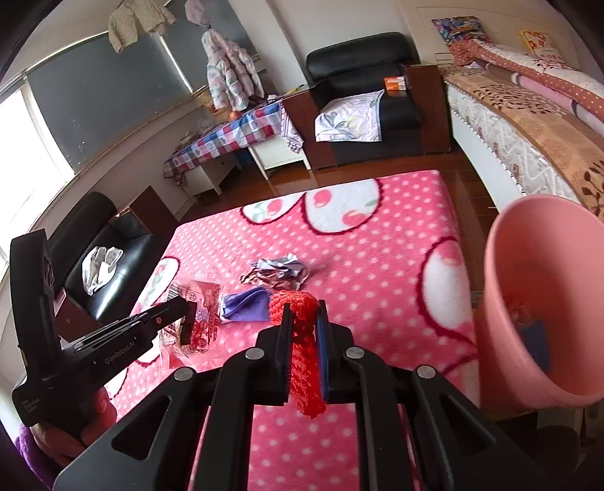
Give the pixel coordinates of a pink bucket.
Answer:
(529, 302)

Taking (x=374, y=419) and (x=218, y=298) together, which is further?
(x=218, y=298)

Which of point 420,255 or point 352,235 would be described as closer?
point 420,255

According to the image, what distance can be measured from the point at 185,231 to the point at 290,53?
5.856ft

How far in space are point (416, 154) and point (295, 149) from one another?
75.4 cm

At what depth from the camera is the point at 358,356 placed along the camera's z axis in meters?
0.076

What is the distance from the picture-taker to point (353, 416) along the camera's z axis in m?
0.142

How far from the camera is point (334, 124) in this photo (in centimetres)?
116.0

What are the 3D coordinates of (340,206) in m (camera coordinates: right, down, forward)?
(0.052, -0.059, 0.315)

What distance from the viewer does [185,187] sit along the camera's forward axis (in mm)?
1958

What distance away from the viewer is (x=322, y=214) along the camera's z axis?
0.321 meters

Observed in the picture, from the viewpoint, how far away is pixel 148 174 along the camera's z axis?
5.341 feet

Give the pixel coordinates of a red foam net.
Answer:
(302, 340)

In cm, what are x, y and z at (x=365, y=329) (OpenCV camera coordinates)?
(5.5, 7.1, 19.1)

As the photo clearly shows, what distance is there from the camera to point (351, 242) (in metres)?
0.268

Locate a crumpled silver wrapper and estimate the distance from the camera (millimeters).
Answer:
(279,270), 258 millimeters

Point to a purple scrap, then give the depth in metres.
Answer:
[245, 306], 0.242 metres

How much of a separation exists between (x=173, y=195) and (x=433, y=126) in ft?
6.997

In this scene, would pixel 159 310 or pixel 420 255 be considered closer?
pixel 159 310

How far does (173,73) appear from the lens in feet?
5.492

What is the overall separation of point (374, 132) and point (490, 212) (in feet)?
2.397
